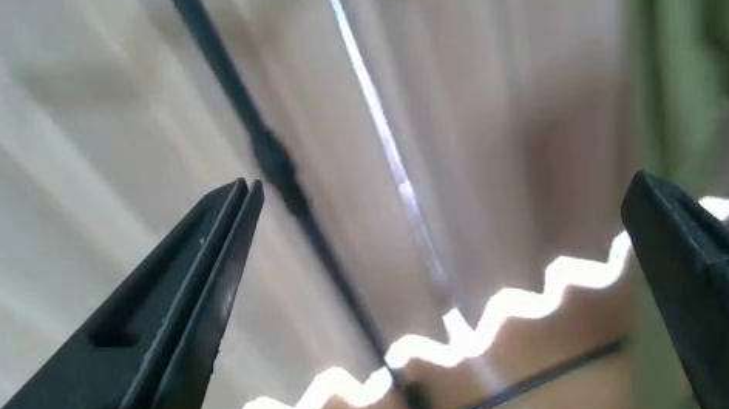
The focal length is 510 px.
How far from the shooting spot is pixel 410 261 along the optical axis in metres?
0.863

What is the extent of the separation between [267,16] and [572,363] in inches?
34.39

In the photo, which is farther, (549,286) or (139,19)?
(549,286)

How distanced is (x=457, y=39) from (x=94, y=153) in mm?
469

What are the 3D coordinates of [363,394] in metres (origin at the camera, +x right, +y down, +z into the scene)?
(0.000, 0.409, 1.077)

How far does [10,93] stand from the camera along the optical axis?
556 mm

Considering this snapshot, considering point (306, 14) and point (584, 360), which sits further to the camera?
point (584, 360)

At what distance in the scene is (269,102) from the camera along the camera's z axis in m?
0.648

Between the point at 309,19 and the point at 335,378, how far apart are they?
0.708 meters

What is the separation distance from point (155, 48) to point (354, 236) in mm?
386

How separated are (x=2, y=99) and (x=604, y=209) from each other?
3.016 ft

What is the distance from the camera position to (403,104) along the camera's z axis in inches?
26.74

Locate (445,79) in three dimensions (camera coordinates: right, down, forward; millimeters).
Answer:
(111, -170, 678)

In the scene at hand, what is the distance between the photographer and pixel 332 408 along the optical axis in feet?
3.538

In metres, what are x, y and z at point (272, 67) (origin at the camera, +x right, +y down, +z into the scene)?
(-0.109, -0.165, 0.616)

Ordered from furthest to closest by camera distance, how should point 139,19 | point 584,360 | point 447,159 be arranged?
point 584,360 → point 447,159 → point 139,19

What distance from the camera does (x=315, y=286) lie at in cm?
84.8

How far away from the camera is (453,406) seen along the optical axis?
1026 mm

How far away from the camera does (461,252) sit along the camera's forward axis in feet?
2.938

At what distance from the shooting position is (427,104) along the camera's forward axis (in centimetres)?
69.2

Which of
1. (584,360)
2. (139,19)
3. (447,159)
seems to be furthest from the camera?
(584,360)

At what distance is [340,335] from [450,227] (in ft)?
0.960

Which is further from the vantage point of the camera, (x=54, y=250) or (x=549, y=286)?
(x=549, y=286)
